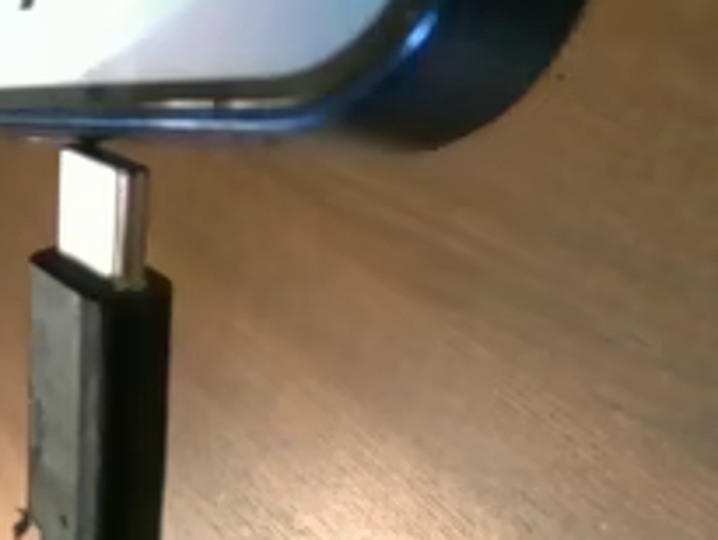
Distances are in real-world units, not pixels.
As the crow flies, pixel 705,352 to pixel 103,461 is 10.8 inches.
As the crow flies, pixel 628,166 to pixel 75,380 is 11.8 inches.
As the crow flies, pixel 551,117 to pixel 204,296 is 7.5 inches.
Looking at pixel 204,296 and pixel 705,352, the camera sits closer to pixel 705,352.
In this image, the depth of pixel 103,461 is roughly 3.3 inches.
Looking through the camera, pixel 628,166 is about 14.3 inches away.
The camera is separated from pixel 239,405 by 19.0 inches.
